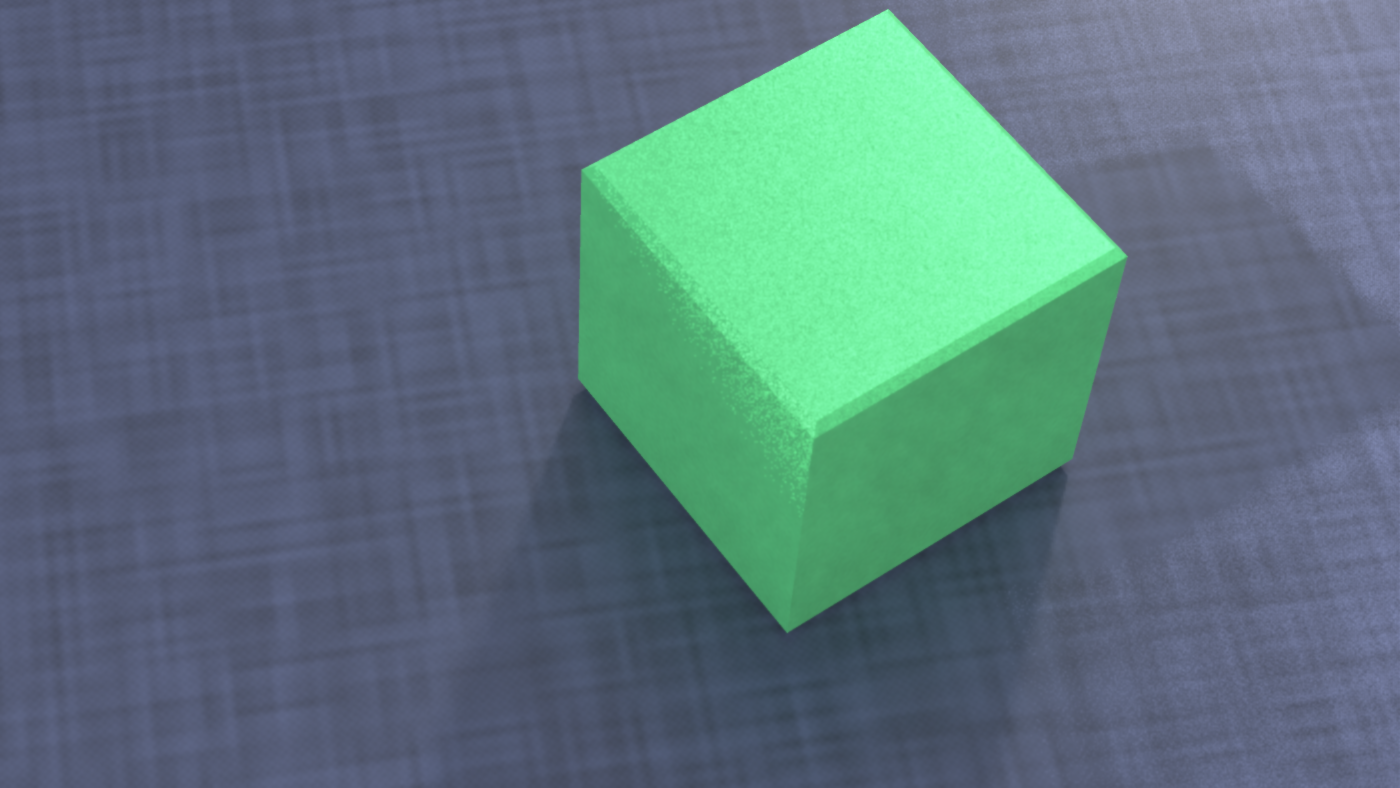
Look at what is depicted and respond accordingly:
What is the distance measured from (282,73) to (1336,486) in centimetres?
15.6

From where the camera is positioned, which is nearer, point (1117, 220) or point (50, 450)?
point (50, 450)

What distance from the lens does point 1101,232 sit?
342mm

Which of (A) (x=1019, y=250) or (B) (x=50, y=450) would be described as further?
(B) (x=50, y=450)

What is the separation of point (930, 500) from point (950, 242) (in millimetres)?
36

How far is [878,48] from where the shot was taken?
14.04 inches

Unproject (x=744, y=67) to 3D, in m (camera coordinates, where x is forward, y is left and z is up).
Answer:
(0.414, -0.006, 0.046)

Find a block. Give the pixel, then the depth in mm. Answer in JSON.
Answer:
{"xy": [840, 313], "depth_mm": 334}

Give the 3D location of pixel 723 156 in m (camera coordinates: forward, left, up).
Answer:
(0.346, -0.003, 0.028)

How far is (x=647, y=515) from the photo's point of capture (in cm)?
37.1

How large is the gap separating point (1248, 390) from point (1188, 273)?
0.020m

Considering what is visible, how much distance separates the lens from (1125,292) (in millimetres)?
395

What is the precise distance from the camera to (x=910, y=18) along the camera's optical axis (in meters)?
0.421

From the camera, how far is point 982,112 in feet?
1.153

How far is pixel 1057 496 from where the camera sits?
14.79 inches

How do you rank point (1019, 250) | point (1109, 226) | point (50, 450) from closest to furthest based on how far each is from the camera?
point (1019, 250) → point (50, 450) → point (1109, 226)

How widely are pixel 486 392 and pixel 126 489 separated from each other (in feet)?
0.157

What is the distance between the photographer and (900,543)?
0.363 m
